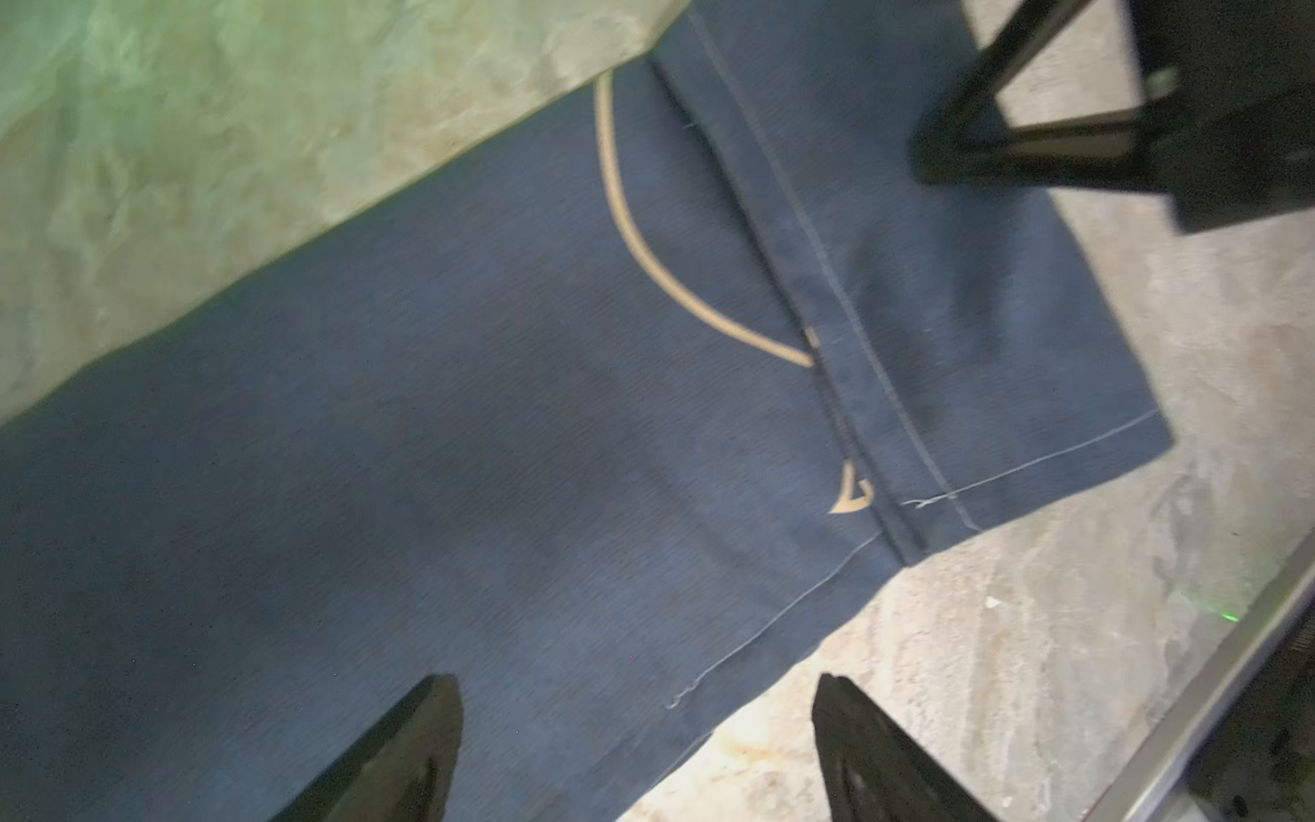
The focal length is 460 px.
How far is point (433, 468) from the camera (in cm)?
16.4
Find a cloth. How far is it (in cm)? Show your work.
Position in the image: (559, 440)
Opposite edges: (360, 215), (685, 757)
Span in the image = √((685 − 360)² + (757 − 215)²) = 632 px
Actual span ≈ 22.2 cm
Depth = focal length × actual span ÷ span in the image = 460 × 22.2 ÷ 632 = 16.2 cm
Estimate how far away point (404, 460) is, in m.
0.163
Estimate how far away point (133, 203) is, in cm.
15.3
